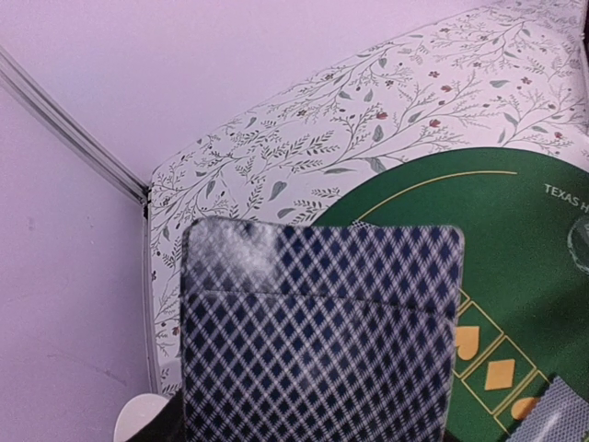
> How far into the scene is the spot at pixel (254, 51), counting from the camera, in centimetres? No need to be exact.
roughly 45 cm
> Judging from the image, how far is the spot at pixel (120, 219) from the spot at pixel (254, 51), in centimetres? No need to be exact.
roughly 36 cm
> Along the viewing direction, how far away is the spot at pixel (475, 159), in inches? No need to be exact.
roughly 12 in
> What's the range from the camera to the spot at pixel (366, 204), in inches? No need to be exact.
roughly 13 in
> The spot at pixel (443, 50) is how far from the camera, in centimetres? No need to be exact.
roughly 42 cm
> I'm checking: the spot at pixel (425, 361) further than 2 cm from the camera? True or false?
true
